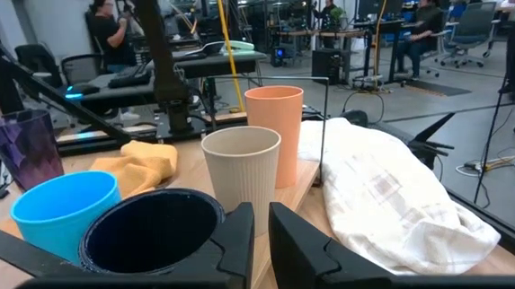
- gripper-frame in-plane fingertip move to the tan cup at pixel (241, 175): 0.7 cm left and 5.3 cm down
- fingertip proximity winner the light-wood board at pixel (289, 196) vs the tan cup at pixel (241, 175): the tan cup
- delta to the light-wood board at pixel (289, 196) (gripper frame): 6.3 cm right, 13.1 cm down and 26.9 cm forward
